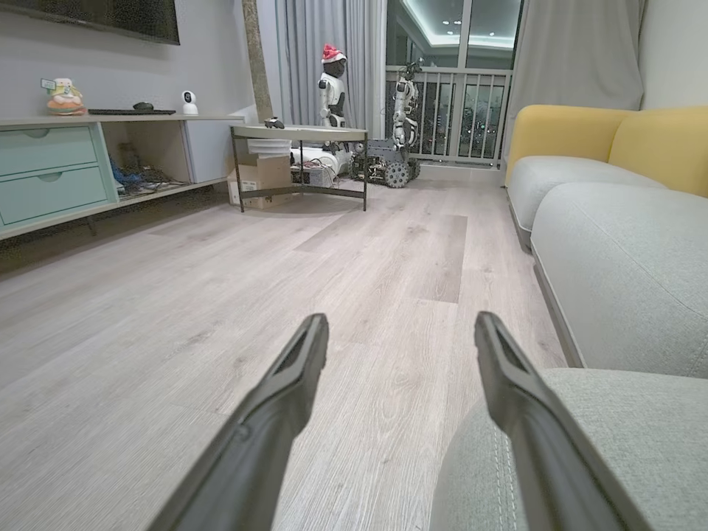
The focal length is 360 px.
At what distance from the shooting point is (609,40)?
265.4 cm

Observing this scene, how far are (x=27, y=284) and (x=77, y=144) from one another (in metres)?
0.542

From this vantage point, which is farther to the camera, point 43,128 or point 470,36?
point 470,36

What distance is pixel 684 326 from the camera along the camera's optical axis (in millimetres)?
436

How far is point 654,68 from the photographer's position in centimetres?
239.7

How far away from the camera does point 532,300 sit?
118.1 cm

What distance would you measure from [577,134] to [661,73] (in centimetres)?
81.6

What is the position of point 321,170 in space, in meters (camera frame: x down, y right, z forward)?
(-0.731, -0.244, 2.911)

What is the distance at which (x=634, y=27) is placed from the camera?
102.85 inches

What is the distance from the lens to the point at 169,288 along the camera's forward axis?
1.306 m

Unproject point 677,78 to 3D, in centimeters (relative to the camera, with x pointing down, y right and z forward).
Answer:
(-120.0, 205.7, 208.3)

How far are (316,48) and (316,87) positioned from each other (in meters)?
0.326

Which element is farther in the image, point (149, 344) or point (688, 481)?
point (149, 344)

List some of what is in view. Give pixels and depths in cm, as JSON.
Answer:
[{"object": "glazed balcony door", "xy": [473, 103], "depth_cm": 348.7}, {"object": "dark wall screen", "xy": [111, 18], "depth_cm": 183.4}, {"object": "pale wood-look plank floor", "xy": [222, 280], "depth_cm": 135.9}]

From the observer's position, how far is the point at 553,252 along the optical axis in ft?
3.444

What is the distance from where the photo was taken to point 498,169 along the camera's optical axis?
339.4 centimetres

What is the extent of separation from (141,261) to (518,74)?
10.385 ft

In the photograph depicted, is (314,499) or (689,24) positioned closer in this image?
(314,499)
